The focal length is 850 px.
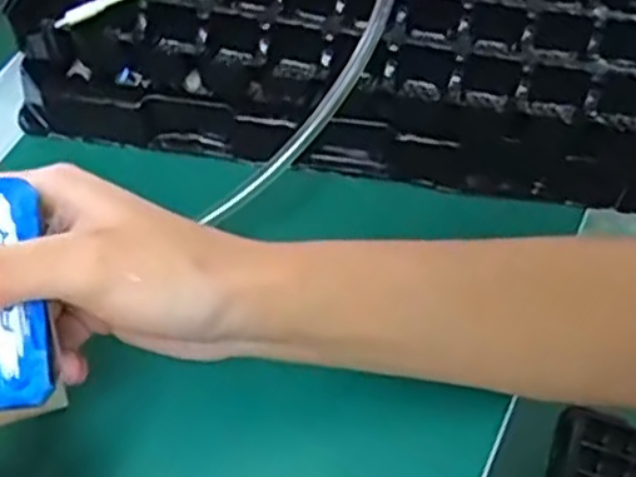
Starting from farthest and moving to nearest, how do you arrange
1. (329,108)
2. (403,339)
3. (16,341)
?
1. (329,108)
2. (403,339)
3. (16,341)

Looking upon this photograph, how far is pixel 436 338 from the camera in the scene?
0.347 meters

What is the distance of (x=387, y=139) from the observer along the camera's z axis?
0.442 m

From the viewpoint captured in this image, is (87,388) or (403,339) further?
(87,388)

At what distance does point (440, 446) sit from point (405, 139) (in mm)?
157

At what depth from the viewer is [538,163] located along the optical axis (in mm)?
438

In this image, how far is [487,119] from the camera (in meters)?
0.415

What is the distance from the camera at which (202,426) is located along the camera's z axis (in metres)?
0.371

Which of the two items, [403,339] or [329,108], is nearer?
[403,339]

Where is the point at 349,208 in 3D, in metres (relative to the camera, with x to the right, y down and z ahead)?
(0.017, -0.016, 0.465)

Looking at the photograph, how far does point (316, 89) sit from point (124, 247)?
18.3 cm

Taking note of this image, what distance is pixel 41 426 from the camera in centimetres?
37.6

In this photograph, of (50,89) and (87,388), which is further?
(50,89)

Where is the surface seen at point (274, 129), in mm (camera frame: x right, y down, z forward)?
(-23, -57, 443)

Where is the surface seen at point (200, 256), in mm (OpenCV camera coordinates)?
(-42, 6, 302)

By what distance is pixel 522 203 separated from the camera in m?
0.452

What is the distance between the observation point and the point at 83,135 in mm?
462

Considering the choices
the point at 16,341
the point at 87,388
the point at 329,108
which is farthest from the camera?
the point at 329,108

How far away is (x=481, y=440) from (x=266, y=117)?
193 mm

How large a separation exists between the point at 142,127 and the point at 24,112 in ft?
0.229

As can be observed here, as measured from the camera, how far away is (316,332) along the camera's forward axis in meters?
0.327

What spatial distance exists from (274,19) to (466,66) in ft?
0.324

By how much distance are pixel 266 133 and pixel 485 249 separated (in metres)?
0.146
